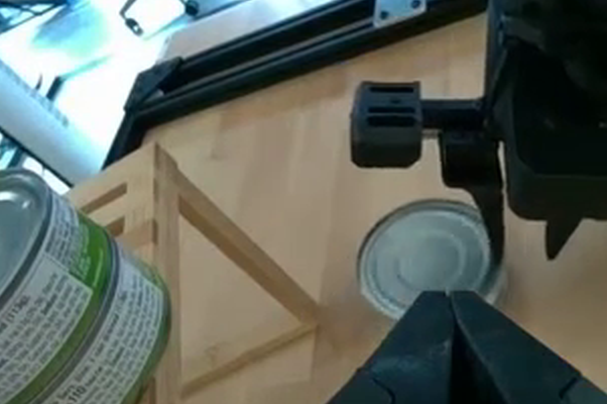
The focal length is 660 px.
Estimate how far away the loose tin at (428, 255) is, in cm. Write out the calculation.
True size ≈ 8.2 cm
Edges: (355, 268), (488, 245)
Size in pixels = √((488 − 355)² + (268 − 245)²) = 135 px
Depth = focal length × true size ÷ size in pixels = 660 × 8.2 ÷ 135 = 40.1 cm
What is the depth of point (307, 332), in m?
0.427
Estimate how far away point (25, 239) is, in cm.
19.5
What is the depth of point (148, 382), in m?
0.226
